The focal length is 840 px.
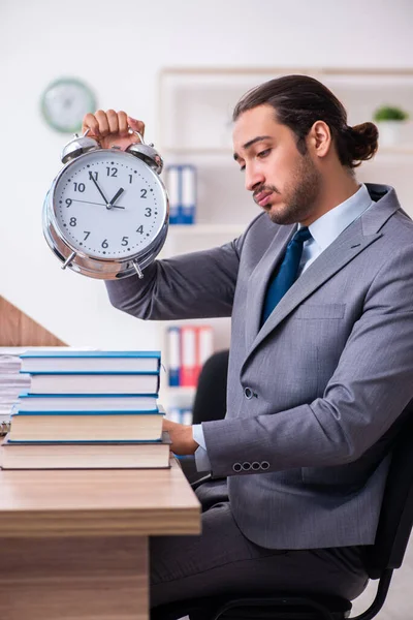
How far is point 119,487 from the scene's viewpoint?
41.9 inches

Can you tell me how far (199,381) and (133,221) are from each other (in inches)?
33.0

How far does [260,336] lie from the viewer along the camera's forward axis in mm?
1473

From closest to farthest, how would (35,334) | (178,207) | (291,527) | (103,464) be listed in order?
(103,464), (291,527), (35,334), (178,207)

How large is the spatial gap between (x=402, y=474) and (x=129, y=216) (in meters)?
0.61

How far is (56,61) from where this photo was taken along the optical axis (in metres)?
4.76

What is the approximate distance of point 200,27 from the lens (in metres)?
4.83

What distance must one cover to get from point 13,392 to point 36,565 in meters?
0.47

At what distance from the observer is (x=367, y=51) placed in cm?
495

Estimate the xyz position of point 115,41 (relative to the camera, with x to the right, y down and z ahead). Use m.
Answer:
(-0.52, -1.52, 4.78)

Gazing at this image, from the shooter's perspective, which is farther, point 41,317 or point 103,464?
point 41,317

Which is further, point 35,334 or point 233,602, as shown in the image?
point 35,334

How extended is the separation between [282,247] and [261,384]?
34cm

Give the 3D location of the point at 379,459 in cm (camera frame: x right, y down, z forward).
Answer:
(30, 26, 144)

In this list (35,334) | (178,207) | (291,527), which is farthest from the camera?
(178,207)

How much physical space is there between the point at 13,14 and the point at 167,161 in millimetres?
1180

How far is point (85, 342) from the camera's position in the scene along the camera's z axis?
4.82m

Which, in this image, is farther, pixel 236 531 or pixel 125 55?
pixel 125 55

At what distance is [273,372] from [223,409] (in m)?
0.65

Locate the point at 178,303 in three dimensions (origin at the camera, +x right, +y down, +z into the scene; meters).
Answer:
(-0.06, -0.01, 1.80)

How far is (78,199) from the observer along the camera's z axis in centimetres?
134

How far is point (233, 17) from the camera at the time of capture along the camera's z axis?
15.9 ft

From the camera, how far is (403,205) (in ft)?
16.4
